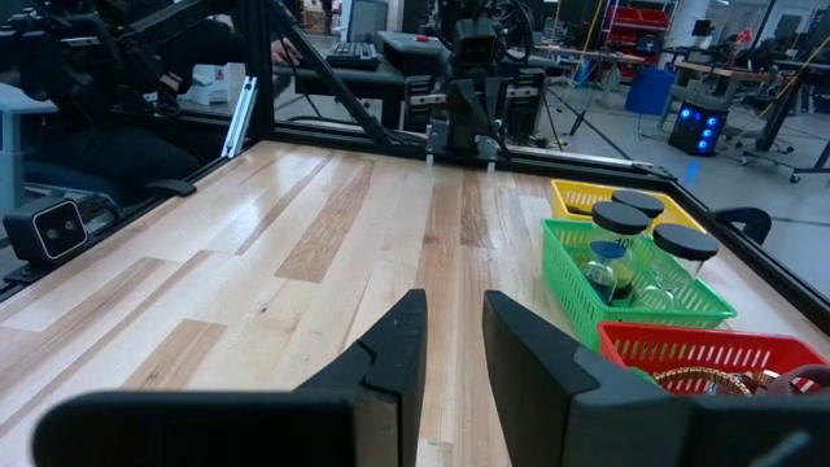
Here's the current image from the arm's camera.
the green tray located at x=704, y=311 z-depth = 0.319 metres
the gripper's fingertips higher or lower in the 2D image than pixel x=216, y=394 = higher
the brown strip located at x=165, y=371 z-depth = 0.291 metres
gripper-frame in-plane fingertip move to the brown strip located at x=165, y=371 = left by 0.184 metres, down by 0.135 metres
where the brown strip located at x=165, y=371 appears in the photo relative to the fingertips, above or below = below
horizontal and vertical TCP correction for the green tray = right by 0.210 metres, down by 0.111 metres
